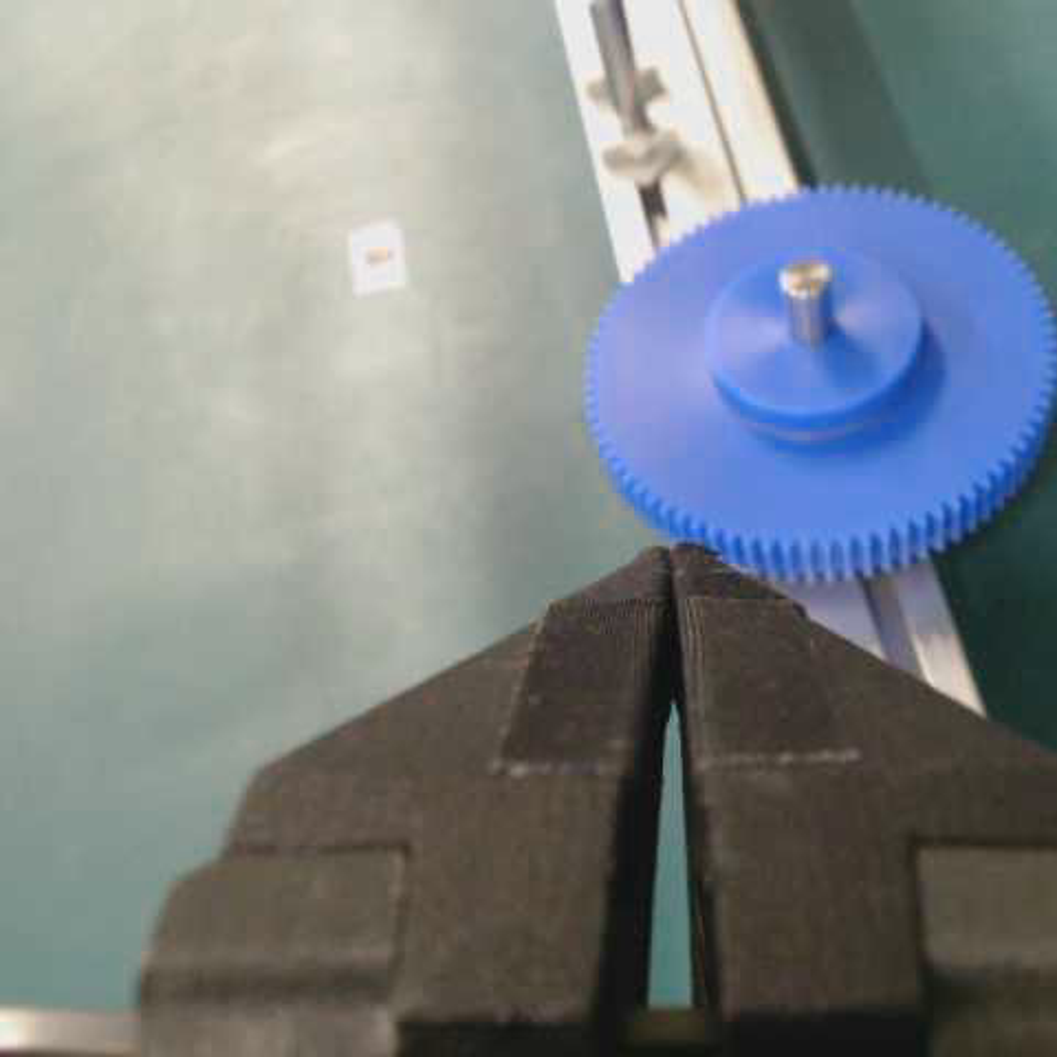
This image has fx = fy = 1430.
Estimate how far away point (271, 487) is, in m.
0.440
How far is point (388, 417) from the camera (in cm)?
44.8
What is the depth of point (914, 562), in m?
0.360
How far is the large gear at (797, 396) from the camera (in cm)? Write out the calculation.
Actual size ≈ 11.9 cm
Edges: (611, 477), (1040, 293)
Size in the image = √((1040 − 611)² + (477 − 293)²) = 467 px
Distance = focal length × actual size / size in the image = 1430 × 11.9 / 467 = 36.4 cm
